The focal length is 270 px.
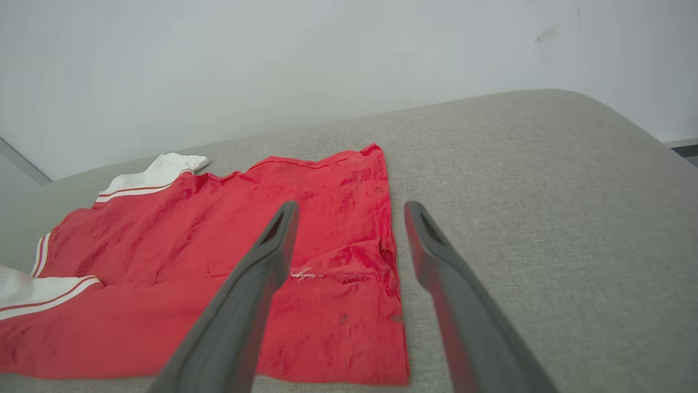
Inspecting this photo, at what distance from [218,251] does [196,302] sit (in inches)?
2.05

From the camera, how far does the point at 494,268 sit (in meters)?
0.198

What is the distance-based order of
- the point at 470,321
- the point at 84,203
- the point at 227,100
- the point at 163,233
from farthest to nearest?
the point at 227,100 → the point at 84,203 → the point at 163,233 → the point at 470,321

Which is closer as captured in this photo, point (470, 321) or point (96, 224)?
point (470, 321)

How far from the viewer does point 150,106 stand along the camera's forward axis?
624 millimetres

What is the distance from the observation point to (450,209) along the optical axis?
9.58 inches

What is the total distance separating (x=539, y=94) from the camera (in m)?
0.392

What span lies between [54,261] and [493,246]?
490 mm

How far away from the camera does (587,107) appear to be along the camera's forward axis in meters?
0.343

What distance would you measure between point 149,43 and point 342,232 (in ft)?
1.984

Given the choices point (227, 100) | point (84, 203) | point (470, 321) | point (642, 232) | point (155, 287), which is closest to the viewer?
point (470, 321)

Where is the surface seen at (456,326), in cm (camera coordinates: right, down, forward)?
(2.6, 3.2, 6.2)

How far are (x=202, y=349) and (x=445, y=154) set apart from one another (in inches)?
11.66

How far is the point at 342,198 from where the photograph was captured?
0.277 meters

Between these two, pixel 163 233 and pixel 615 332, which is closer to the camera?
pixel 615 332

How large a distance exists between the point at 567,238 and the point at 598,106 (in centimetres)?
27.3

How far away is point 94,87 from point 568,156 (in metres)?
0.918

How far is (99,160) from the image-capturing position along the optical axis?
0.746 metres

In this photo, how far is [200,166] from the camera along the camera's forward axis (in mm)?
403

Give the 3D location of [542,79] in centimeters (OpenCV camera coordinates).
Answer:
(40.4, -23.6, 53.6)

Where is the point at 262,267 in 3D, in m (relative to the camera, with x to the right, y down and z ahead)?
(-0.025, 0.021, 0.076)

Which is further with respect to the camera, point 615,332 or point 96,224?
point 96,224

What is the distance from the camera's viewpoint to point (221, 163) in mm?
402
